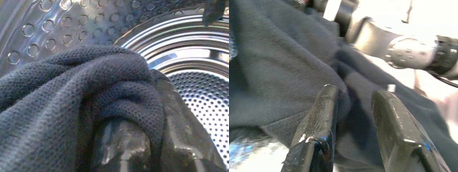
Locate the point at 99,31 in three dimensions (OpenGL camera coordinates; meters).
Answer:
(-0.036, 0.128, -0.463)

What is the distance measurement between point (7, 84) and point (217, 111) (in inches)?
22.06

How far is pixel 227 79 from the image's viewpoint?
0.523 meters

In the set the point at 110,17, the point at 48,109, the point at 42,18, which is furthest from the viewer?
the point at 110,17

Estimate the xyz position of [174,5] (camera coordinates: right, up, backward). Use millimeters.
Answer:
(151, 203, -499)

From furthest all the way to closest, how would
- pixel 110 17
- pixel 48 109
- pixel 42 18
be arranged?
pixel 110 17
pixel 42 18
pixel 48 109

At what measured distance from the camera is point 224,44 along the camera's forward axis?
0.506m

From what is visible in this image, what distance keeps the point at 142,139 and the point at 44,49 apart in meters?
0.339

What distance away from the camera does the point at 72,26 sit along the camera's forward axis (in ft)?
1.277

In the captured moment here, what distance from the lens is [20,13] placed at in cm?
29.8

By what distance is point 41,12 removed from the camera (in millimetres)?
325

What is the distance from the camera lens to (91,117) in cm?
6.2

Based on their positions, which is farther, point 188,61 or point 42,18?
point 188,61

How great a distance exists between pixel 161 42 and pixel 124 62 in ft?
1.700

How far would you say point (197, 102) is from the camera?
0.550 metres

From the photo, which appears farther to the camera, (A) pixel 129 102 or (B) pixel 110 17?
(B) pixel 110 17

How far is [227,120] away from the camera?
1.694ft

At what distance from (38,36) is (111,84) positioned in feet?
1.047

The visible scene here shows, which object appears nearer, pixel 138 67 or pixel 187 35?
pixel 138 67

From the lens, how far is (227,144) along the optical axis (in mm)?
510

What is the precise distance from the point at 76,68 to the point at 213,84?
1.799ft

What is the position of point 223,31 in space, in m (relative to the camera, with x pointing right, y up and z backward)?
(0.273, 0.135, -0.496)
